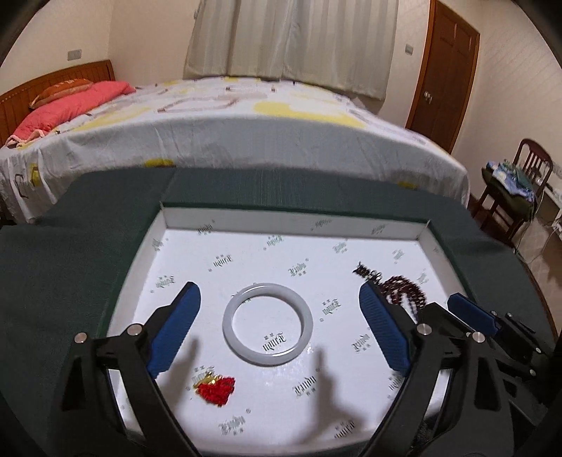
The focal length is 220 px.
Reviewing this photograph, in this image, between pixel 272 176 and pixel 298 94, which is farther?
pixel 298 94

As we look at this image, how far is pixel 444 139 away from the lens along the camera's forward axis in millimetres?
1767

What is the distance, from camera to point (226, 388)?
10.8 centimetres

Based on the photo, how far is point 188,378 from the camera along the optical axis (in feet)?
0.379

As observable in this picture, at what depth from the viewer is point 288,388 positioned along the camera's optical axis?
121mm

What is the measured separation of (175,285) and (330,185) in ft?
0.991

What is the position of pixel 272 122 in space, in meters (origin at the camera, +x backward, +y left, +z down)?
(-0.382, 0.016, -0.201)

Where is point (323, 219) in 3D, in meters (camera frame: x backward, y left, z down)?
(-0.228, -0.046, -0.009)

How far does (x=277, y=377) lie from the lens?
12.7cm

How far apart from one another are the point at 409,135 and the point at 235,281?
0.628 metres

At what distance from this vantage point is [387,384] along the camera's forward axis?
12.2 cm

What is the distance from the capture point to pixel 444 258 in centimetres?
20.3

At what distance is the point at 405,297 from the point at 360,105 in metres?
1.906

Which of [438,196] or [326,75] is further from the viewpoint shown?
[326,75]

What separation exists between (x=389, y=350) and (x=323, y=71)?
1.813 meters

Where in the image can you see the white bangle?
(267, 324)

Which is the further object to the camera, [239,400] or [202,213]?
[202,213]

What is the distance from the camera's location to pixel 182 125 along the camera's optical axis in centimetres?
37.1
